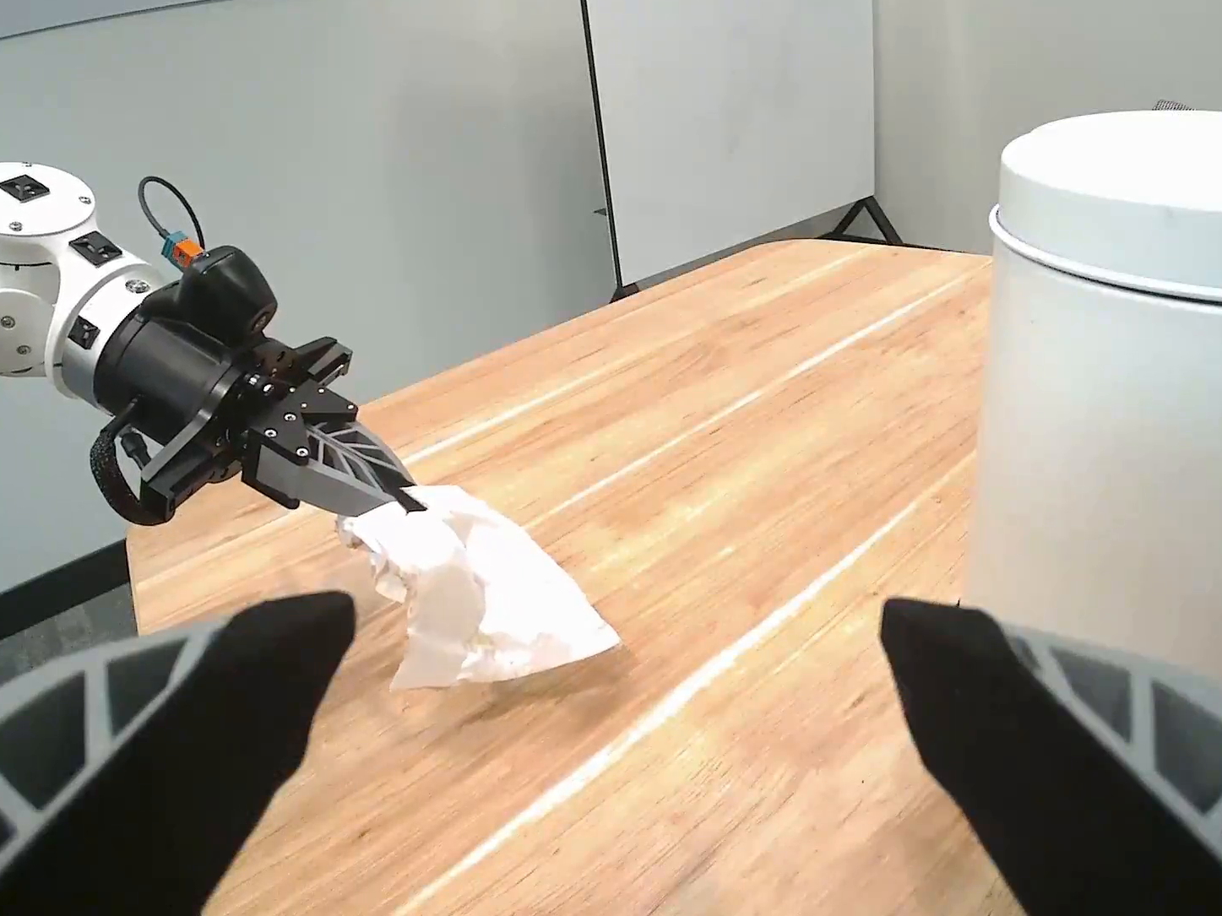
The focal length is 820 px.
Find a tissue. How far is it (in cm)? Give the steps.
Pixel: (493, 597)
Opposite edges: (444, 484), (511, 680)
Span in the image = sqrt((511 - 444)^2 + (680 - 484)^2) = 207 px
True span ≈ 10.4 cm
Distance = focal length * true span / span in the image = 820 * 10.4 / 207 = 41.2 cm
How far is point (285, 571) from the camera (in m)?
0.57
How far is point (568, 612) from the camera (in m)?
0.42
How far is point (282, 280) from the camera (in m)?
1.96
